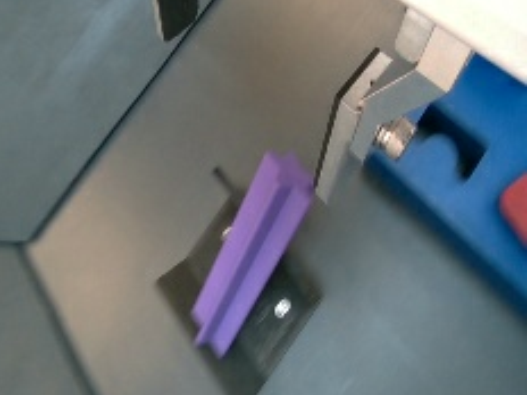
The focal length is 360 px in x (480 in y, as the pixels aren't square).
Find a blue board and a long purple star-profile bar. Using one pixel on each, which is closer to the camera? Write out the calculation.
Blue board: pixel (469, 146), depth ≈ 30.2 cm
Long purple star-profile bar: pixel (280, 196), depth ≈ 24.9 cm
Compare the depths: 24.9 < 30.2
Closer: long purple star-profile bar
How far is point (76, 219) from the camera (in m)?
0.423
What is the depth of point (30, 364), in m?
0.365
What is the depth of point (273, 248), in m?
0.268
